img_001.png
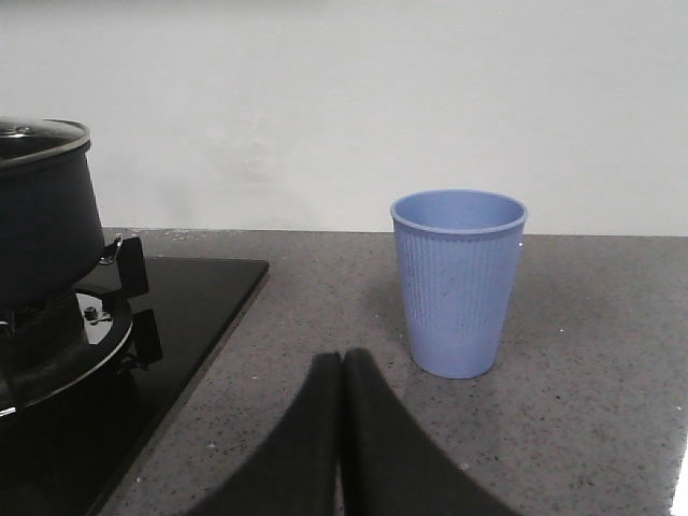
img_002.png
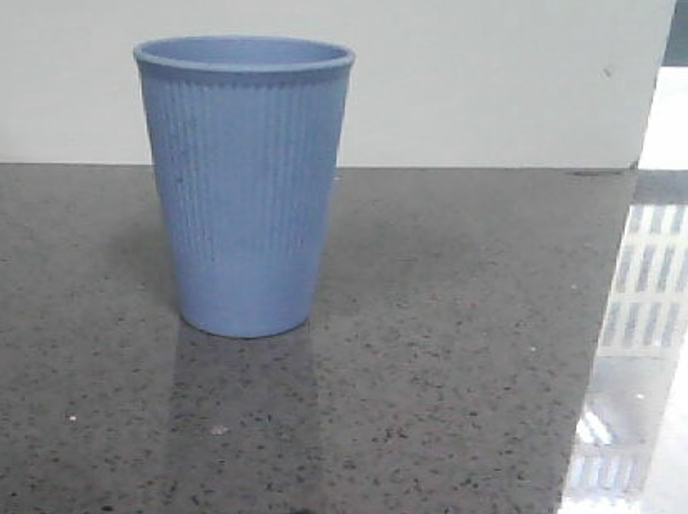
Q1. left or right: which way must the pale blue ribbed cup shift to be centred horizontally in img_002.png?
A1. right

